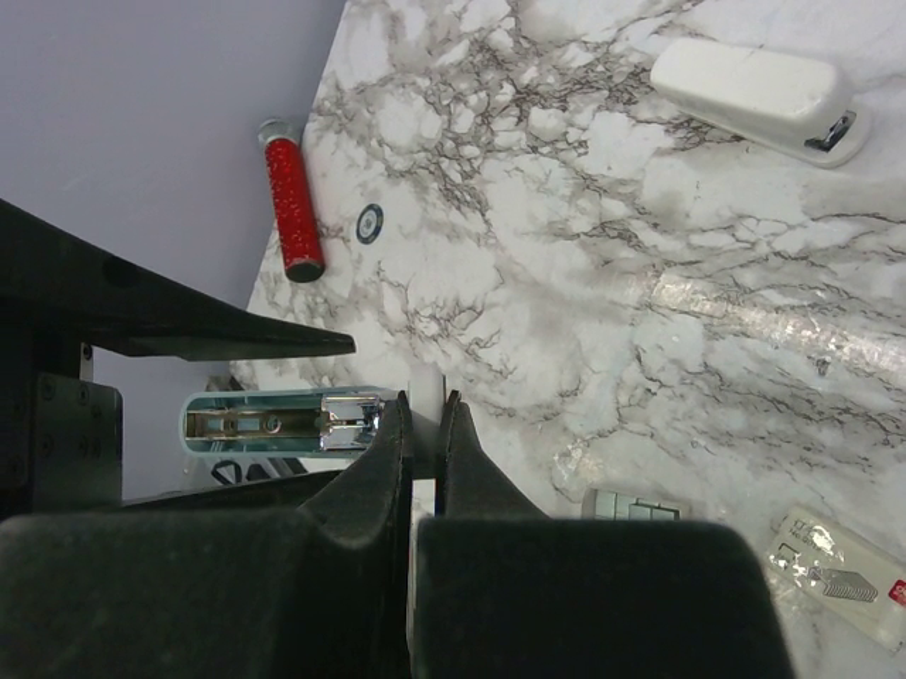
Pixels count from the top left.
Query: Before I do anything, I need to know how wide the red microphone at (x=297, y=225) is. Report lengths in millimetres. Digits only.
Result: 38
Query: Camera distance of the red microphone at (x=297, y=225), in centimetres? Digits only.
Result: 58.5
